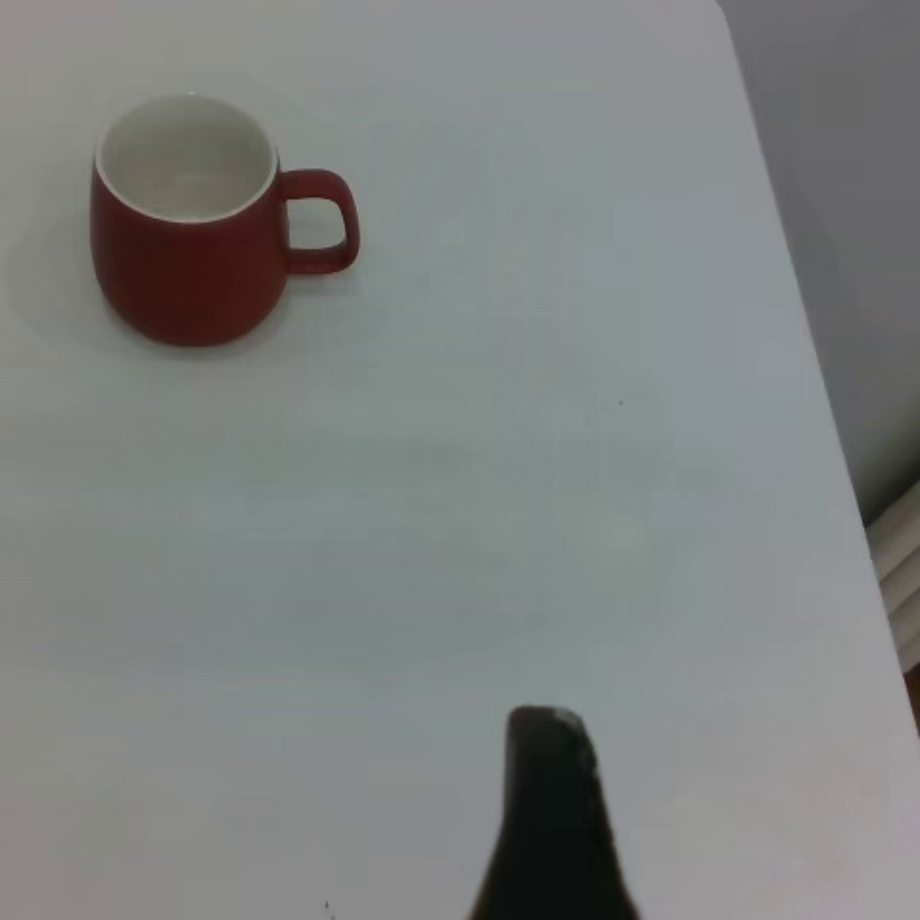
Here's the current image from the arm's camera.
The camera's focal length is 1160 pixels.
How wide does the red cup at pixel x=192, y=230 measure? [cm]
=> 10.1 centimeters.
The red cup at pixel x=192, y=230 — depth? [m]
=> 0.485 meters.
